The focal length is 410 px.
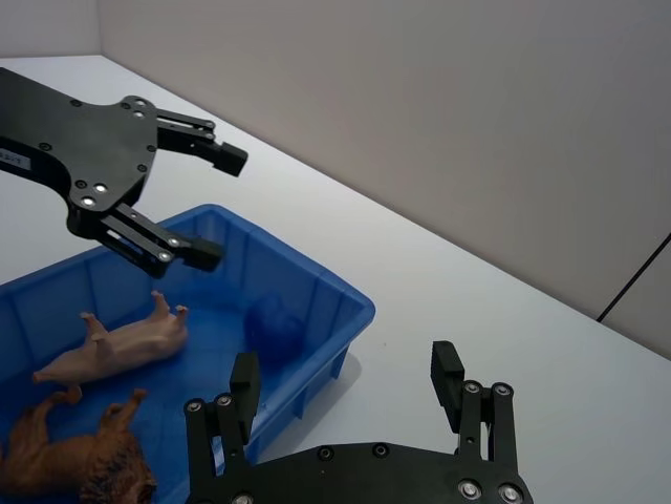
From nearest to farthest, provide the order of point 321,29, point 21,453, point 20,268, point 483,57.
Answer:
point 21,453 → point 20,268 → point 483,57 → point 321,29

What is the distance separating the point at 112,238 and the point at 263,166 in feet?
1.355

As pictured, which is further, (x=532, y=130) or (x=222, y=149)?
(x=532, y=130)

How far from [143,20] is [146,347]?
2.227 ft

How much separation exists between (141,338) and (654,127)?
0.480 m

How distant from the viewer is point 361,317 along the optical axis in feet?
0.963

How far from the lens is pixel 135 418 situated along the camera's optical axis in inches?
10.65

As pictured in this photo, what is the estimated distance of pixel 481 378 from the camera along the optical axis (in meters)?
0.366

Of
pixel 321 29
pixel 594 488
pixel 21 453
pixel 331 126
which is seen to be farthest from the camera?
pixel 331 126

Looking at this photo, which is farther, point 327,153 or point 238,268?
point 327,153

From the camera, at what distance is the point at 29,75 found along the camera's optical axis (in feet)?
2.239

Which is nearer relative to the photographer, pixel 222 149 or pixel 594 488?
pixel 222 149

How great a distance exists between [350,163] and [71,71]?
54.0 centimetres

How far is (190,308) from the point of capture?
354 mm

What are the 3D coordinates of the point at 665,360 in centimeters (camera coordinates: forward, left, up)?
(44.5, -36.2, -11.8)

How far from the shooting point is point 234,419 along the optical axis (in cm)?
13.9

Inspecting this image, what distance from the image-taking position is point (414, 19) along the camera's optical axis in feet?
1.536

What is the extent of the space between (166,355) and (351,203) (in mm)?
335

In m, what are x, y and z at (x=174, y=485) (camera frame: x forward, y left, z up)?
(0.243, 0.094, -0.139)

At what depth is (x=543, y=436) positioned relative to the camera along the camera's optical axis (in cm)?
33.2

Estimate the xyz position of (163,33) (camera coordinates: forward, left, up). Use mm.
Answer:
(708, 293, 379)

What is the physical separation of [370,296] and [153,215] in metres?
0.253

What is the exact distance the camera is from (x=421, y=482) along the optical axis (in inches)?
4.12
